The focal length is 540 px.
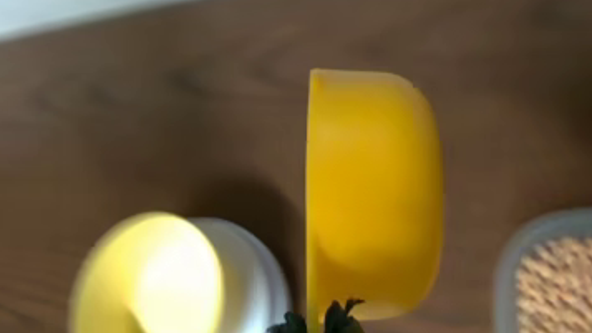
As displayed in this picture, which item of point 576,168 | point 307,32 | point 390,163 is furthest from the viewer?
point 307,32

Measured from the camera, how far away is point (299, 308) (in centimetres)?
39.8

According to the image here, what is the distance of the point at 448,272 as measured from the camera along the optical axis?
0.368 m

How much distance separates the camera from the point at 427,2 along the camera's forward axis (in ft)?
1.509

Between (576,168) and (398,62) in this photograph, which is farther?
(398,62)

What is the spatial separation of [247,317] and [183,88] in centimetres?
25.7

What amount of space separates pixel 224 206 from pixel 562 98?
27.6cm

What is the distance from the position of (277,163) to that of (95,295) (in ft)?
0.575

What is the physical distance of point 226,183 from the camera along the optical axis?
0.470 metres

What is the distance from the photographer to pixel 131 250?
1.299 feet

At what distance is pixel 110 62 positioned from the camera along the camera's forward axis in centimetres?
59.4

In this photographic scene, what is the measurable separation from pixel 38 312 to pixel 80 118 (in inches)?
8.02

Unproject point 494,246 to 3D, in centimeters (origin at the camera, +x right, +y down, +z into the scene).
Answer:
(13.5, 5.4, 36.2)

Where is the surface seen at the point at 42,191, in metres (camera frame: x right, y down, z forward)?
(-0.263, 0.026, 0.559)

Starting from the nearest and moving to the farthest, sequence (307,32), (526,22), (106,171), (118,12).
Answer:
(526,22) → (307,32) → (106,171) → (118,12)

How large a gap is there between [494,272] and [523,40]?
0.599 ft

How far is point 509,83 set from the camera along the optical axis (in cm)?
40.3

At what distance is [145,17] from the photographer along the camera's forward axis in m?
0.601

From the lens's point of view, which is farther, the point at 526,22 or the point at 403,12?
the point at 403,12

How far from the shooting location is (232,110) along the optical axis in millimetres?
498

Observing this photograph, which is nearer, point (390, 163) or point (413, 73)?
point (390, 163)

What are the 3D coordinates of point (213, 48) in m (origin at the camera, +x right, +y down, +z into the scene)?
(-0.082, -0.117, 0.539)

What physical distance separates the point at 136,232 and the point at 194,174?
0.109 m
